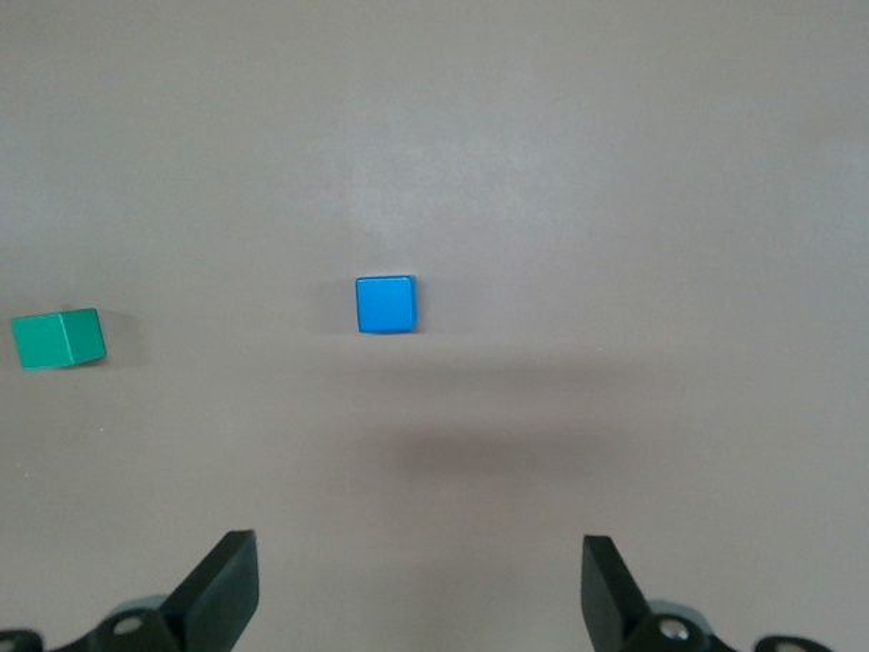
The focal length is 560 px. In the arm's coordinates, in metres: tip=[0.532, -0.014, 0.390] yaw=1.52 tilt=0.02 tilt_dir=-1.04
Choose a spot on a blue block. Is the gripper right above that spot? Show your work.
Blue block: pixel (386, 299)
Going straight down, the gripper lands at: (453, 355)
Offset right in the picture ~ -0.059 m
Offset up in the picture ~ 0.058 m
Picture right, in the arm's axes = (cos(yaw), sin(yaw)) = (cos(1.52), sin(1.52)) = (0.051, 0.999)
Picture up, in the arm's axes = (-sin(yaw), cos(yaw)) = (-0.999, 0.051)
Move = offset right * picture right + offset up * picture up = -0.059 * (0.051, 0.999) + 0.058 * (-0.999, 0.051) = (-0.061, -0.056) m
Target = tip + move = (0.532, -0.014) + (-0.061, -0.056) = (0.471, -0.070) m
Length of the move = sqrt((-0.061)**2 + (-0.056)**2) = 0.083 m
Lined up (within 0.02 m)? 0.083 >= 0.02, so no
